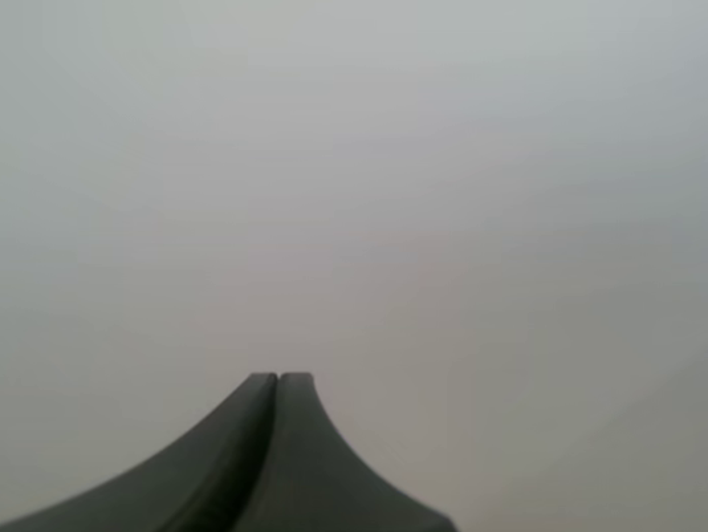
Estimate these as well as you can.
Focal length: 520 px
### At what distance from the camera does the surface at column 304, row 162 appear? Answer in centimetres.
It's about 39.7cm away.

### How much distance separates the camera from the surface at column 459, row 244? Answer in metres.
0.416m or so.

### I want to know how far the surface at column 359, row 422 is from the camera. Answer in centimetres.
The camera is 45.2cm from the surface at column 359, row 422.

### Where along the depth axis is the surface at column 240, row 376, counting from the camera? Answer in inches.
Around 17.3in.

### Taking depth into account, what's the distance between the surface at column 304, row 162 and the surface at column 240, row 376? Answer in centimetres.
Approximately 18.8cm.

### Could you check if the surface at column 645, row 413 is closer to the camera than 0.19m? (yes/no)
no

